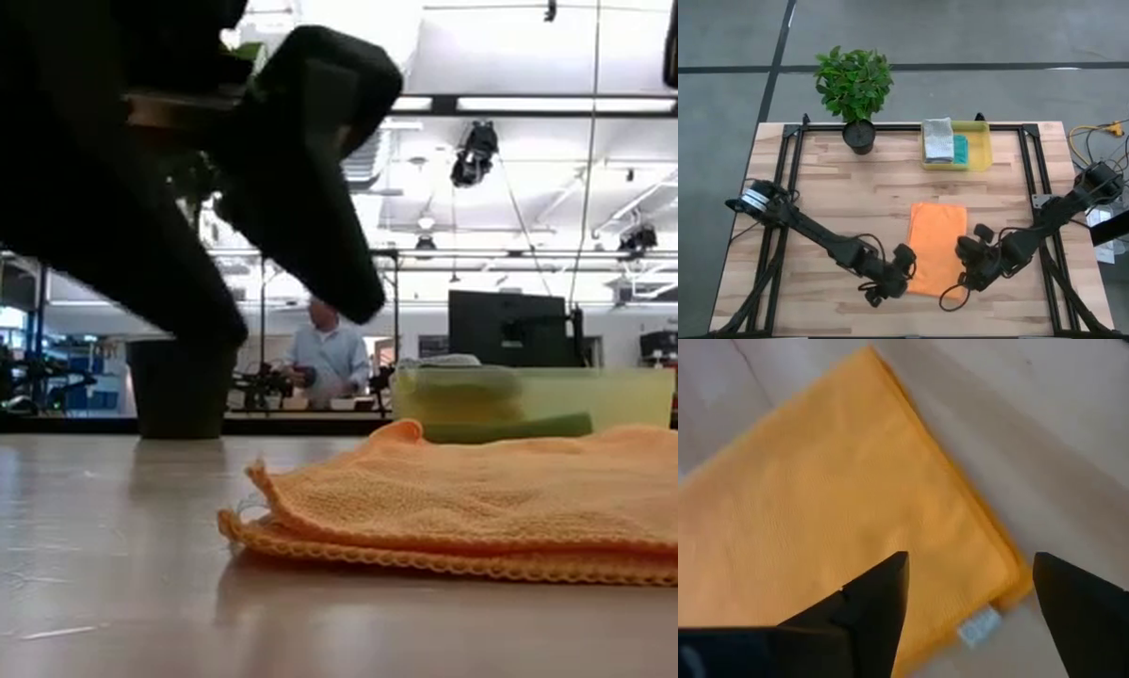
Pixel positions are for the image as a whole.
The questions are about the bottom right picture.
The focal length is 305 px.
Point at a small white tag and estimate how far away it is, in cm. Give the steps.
Pixel: (977, 627)
Edge pixels: (963, 642), (995, 609)
Size in the image = sqrt((995 - 963)^2 + (642 - 609)^2) = 46 px
Real size: about 2.3 cm
Distance = focal length * real size / size in the image = 305 * 2.3 / 46 = 15.2 cm
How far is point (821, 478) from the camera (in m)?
0.198
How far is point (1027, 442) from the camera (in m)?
0.168
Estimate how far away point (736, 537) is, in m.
0.204
